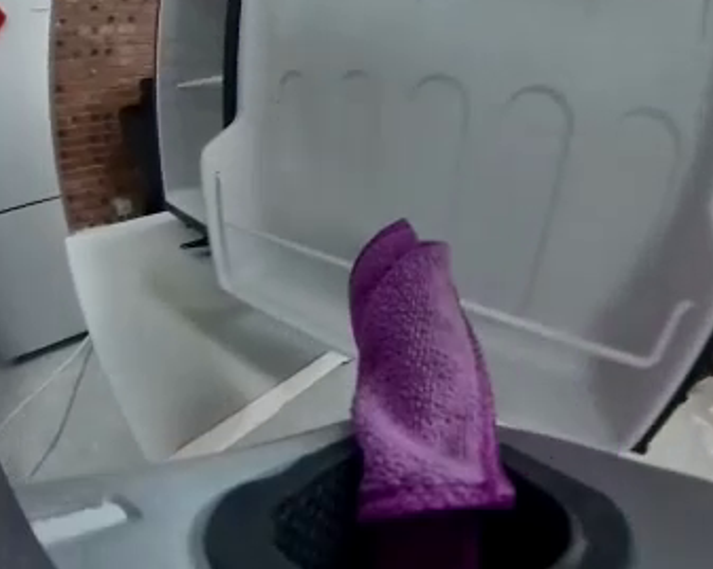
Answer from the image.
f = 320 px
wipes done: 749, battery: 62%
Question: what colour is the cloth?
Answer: purple

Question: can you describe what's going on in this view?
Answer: a folded purple cloth is held upright at the front, sticking out of a dark opening in a grey surface. behind it is a big pale panel with arch-shaped ridges, which looks like the inside of an open appliance door. there's also a brick wall and more pale appliance parts off to the left.

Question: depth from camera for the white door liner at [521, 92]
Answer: 13.5 centimeters

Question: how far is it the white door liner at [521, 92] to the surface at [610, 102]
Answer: 4.6 centimeters

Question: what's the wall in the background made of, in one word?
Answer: brick

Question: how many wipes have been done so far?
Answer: 749 wipes have been done so far.

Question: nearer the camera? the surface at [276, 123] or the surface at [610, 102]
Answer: The surface at [610, 102]

